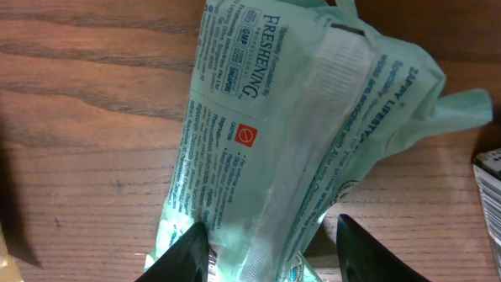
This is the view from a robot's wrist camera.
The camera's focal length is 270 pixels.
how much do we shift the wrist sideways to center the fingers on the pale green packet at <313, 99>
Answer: 12 mm to the right
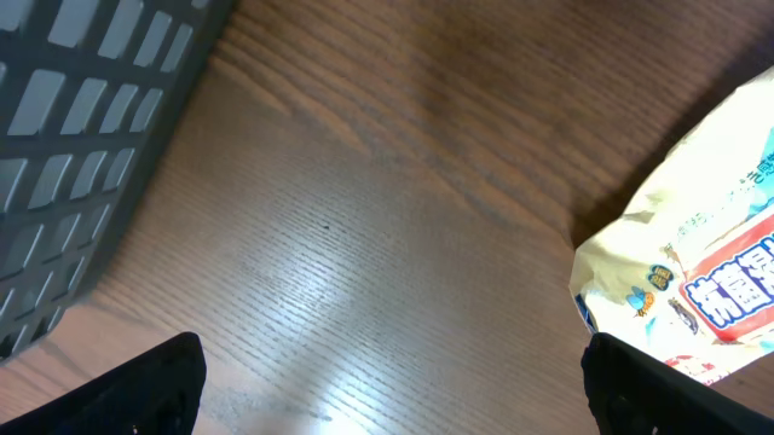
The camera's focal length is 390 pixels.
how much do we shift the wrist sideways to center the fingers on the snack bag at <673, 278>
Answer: 158 mm to the right
